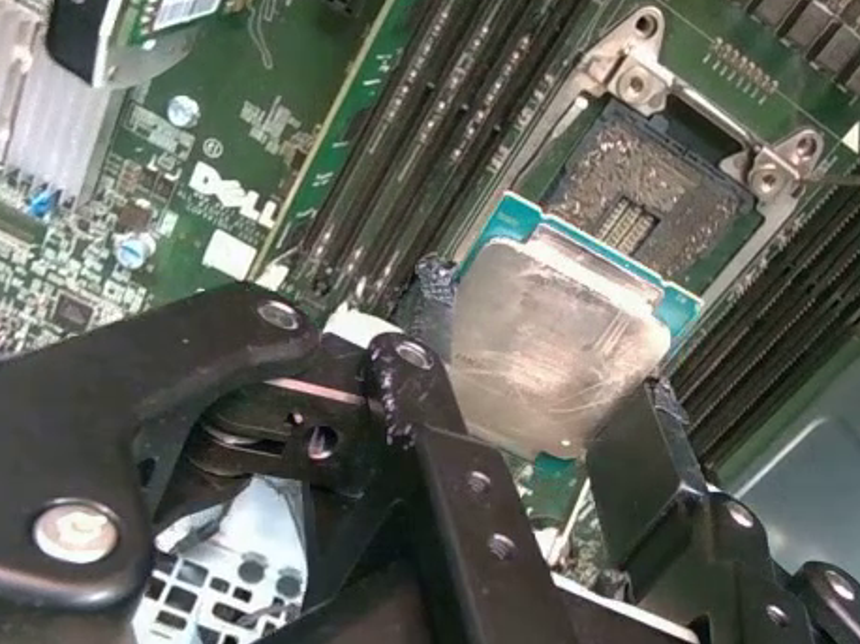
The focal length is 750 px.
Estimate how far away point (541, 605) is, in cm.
7.4
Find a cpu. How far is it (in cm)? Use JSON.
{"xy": [547, 337], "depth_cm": 14.3}
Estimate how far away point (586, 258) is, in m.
0.138
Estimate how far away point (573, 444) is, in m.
0.159
